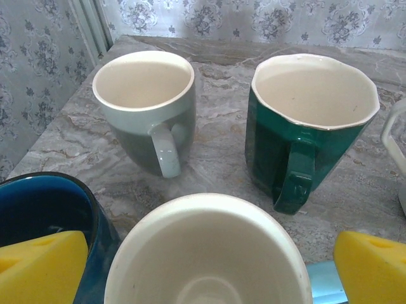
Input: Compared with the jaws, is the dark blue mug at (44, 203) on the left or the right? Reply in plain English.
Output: Left, that's it.
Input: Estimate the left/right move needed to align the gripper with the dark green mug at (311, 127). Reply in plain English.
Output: Around 5.9 centimetres right.
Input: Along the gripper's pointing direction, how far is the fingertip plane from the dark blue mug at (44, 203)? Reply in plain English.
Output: 7.1 centimetres or so.
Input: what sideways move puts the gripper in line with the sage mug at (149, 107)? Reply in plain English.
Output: Around 4.2 centimetres left.
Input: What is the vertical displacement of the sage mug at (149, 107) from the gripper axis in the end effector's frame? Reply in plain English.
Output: Moving 2.4 centimetres up aligns it.
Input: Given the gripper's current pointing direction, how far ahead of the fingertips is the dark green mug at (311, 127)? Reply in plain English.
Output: Approx. 6.9 centimetres.
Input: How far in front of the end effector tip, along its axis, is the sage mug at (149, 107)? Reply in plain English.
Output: 10.2 centimetres or so.
